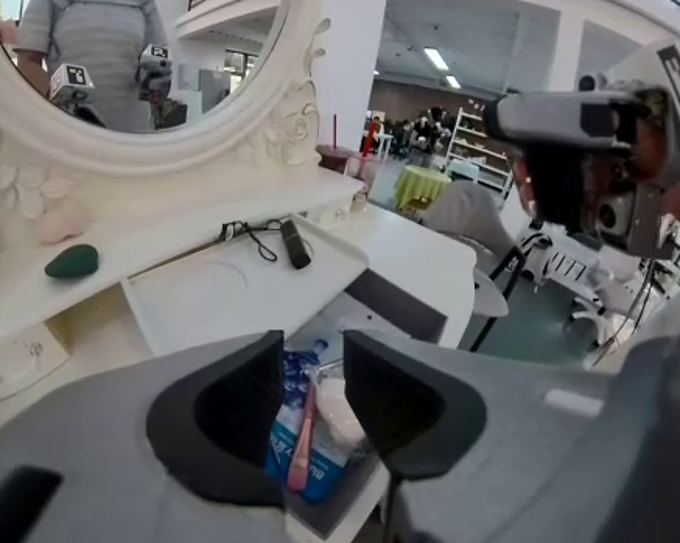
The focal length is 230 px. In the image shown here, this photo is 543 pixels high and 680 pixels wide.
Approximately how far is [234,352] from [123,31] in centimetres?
95.5

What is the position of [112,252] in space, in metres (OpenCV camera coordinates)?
(-0.240, -0.006, 0.186)

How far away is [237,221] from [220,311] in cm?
11.2

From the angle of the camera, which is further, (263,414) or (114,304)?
(114,304)

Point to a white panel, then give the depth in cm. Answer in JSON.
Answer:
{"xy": [203, 291], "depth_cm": 21.1}

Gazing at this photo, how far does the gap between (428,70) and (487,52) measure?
1567 mm

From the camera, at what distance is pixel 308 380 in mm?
233

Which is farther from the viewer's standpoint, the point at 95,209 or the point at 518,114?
the point at 95,209

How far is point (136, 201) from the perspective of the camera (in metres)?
0.237

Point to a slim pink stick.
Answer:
(302, 437)

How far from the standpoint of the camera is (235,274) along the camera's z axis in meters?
0.241

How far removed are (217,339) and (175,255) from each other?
0.383ft

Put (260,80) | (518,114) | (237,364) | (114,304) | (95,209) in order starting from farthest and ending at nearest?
(260,80)
(114,304)
(95,209)
(518,114)
(237,364)

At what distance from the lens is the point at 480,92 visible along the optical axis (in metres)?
3.891

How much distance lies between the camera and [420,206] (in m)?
2.675

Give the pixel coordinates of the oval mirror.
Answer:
(308,58)

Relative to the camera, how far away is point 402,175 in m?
2.664

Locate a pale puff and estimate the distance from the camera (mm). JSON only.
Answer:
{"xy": [338, 413], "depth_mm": 189}

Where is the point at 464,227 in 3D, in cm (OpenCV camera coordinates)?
(63.9, -19.9, 113.0)

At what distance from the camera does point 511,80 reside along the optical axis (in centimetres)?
327.2

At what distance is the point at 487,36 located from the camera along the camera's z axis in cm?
218.1
